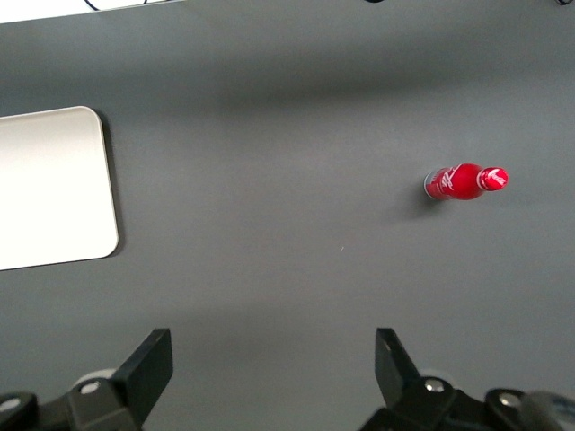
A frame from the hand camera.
**What movement along the gripper's own three axes takes its tips to the bottle in inches?**
9.2 to the right, then 2.3 up, then 12.2 forward

